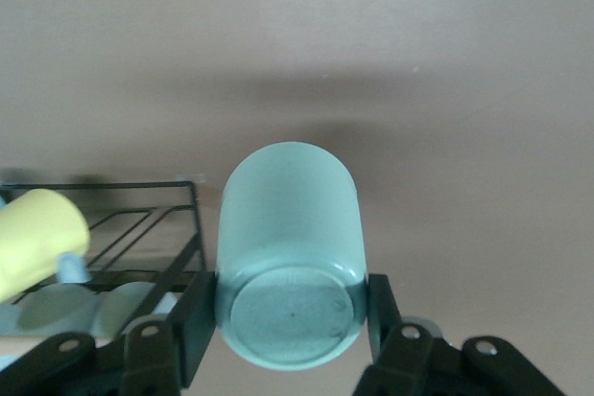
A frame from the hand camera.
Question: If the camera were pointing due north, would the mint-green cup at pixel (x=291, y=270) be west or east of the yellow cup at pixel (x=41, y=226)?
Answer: east

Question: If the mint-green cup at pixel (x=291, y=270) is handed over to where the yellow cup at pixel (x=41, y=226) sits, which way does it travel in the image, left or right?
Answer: left

